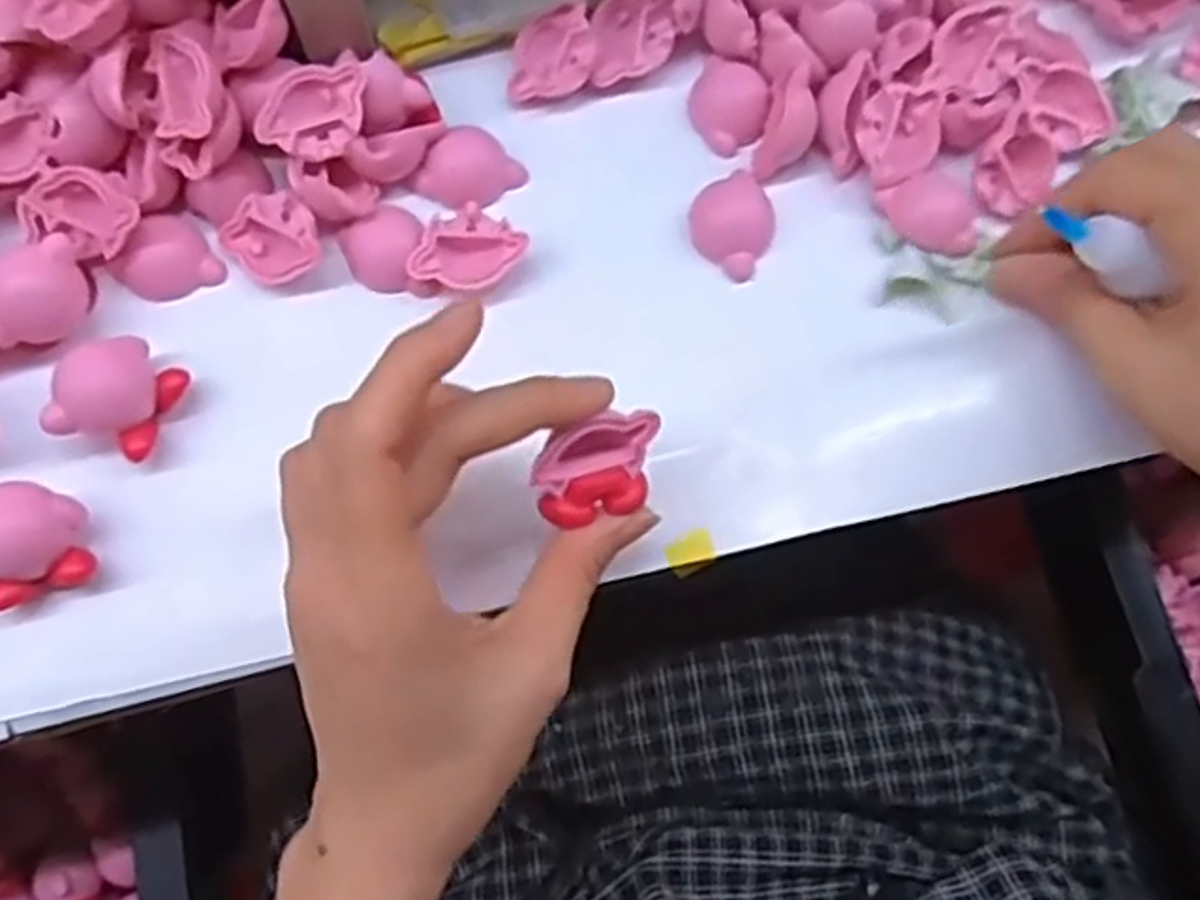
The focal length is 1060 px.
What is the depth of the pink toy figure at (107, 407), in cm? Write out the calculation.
Opposite edges: (53, 368), (176, 410)
Actual span ~ 4.0 cm
Span in the image = sqrt((176 - 53)**2 + (410 - 368)**2) = 130 px
Depth = focal length * actual span / span in the image = 1060 * 4.0 / 130 = 32.6 cm
